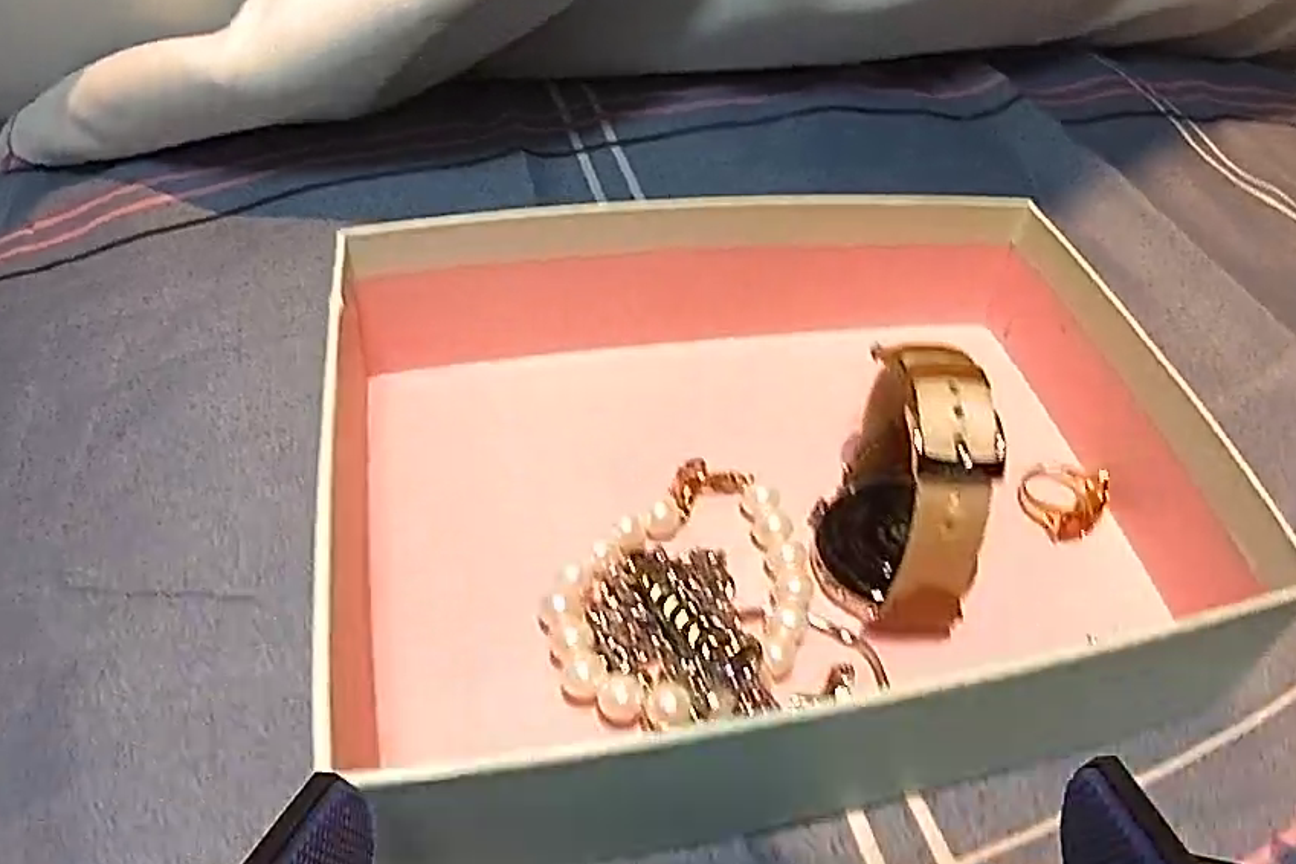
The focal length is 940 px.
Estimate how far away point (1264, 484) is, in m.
0.247
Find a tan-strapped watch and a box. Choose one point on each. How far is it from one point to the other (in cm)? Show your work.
Tan-strapped watch: pixel (875, 515), depth ≈ 22.3 cm
Box: pixel (528, 371), depth ≈ 25.6 cm
Gap in the image plane ≈ 9.9 cm
Depth gap = 25.6 − 22.3 = 3.3 cm
Straight-line distance = √(gap in the image plane² + depth gap²) = √(9.9² + 3.3²) = 10.4 cm
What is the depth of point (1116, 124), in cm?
40.3
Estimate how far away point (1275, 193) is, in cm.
37.5
